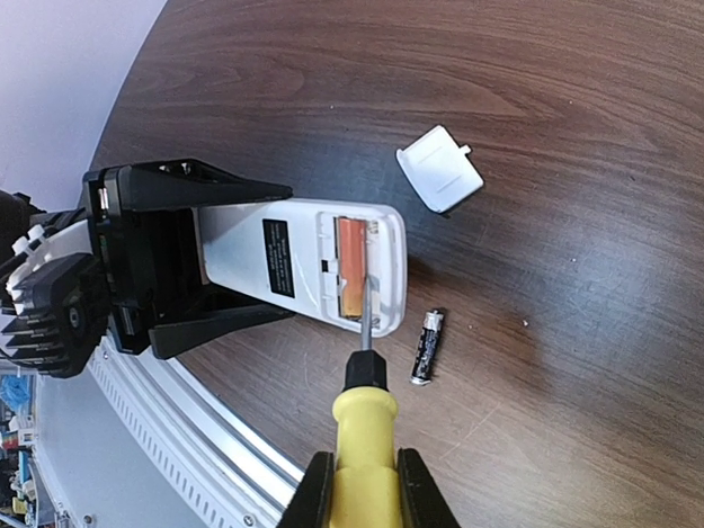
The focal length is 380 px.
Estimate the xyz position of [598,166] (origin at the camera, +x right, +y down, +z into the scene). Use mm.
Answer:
(135, -54, 175)

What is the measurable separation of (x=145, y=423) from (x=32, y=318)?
31.3cm

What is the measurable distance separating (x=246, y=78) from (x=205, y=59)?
0.342ft

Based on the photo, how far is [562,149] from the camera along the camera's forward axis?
0.187 metres

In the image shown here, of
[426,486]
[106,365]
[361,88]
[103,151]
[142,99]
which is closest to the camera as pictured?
[426,486]

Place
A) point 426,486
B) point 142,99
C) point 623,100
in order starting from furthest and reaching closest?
point 142,99 > point 623,100 > point 426,486

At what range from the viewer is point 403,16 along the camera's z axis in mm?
252

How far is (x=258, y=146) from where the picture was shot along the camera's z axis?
1.002ft

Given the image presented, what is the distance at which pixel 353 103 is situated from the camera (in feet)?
0.861

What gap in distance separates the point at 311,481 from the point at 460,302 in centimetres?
15.2

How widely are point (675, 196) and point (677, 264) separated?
37 mm

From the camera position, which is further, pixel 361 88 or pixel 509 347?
pixel 361 88

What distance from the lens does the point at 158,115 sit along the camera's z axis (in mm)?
415

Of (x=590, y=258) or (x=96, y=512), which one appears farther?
(x=96, y=512)

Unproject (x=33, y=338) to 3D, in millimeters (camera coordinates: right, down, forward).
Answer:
(-104, 24, 93)

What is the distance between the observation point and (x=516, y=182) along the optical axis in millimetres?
198

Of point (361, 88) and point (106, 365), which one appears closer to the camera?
point (361, 88)

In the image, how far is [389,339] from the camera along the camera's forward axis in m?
0.225

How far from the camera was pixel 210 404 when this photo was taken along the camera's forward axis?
296mm

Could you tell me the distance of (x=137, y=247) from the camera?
6.73 inches

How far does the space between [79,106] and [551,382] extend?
28.17 inches

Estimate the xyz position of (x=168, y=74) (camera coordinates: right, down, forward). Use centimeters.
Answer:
(-24.4, -25.0, 42.4)

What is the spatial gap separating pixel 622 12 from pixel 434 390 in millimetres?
274
